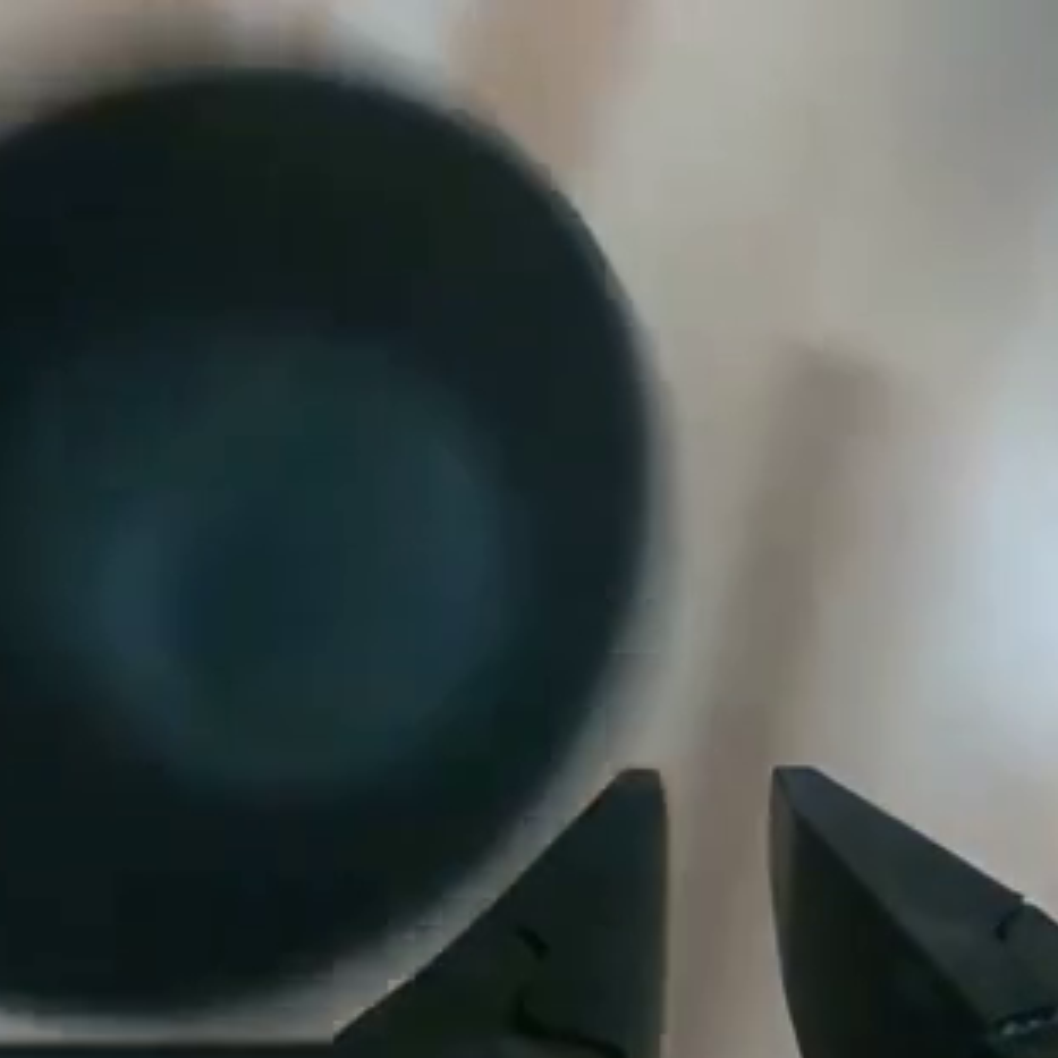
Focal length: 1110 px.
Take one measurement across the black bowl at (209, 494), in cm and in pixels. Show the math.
Real size: about 14.8 cm
Edge pixels: (52, 1004), (343, 80)
Size in pixels = sqrt((343 - 52)^2 + (1004 - 80)^2) = 969 px
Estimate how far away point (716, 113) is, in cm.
24.2
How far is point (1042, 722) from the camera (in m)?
0.218
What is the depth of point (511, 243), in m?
0.184
